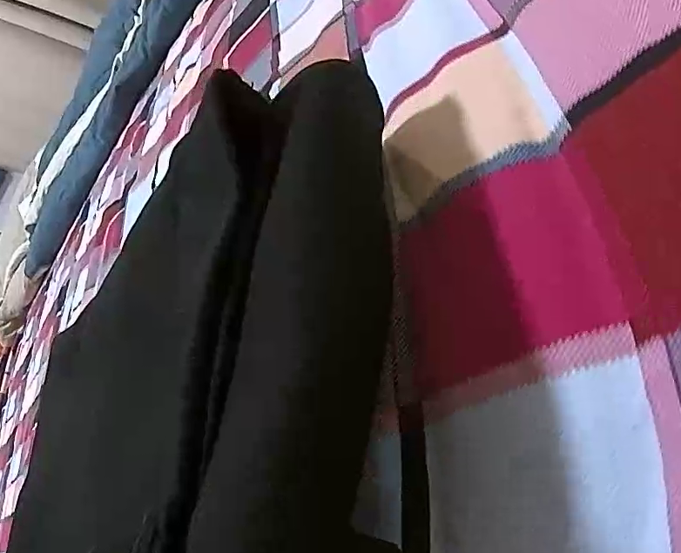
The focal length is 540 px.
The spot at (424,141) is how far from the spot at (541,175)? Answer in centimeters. 5.6 centimeters
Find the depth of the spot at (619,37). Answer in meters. 0.128 meters
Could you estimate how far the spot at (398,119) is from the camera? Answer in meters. 0.203 meters
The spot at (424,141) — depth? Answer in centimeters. 18.5 centimeters
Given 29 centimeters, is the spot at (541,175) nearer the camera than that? yes
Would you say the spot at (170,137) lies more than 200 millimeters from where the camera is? yes
